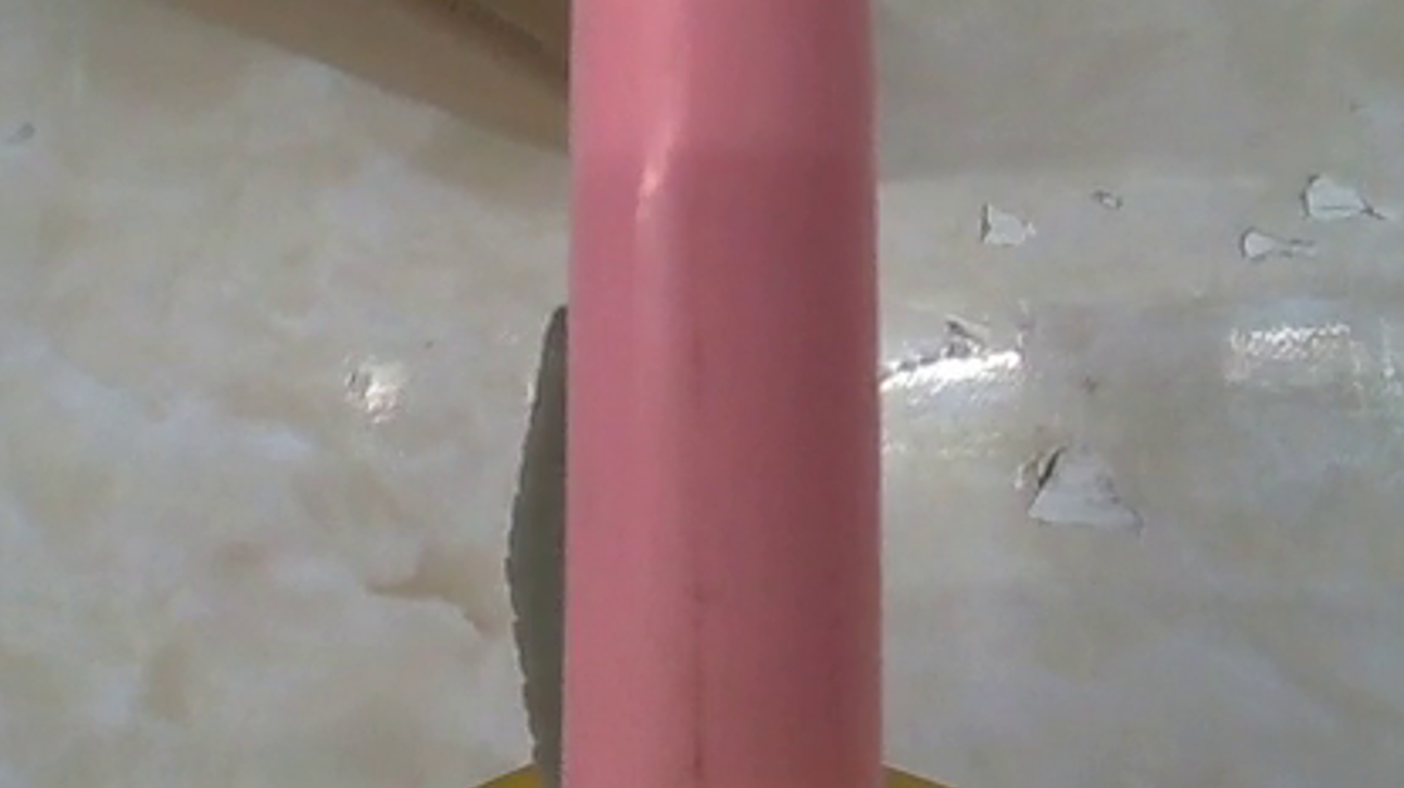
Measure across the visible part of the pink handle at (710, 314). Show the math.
Actual span ~ 1.3 cm
Opposite edges: (573, 314), (874, 314)
Span in pixels = 874 - 573 = 301 px
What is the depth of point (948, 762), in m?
0.209
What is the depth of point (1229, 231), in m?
0.200
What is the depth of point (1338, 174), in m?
0.196
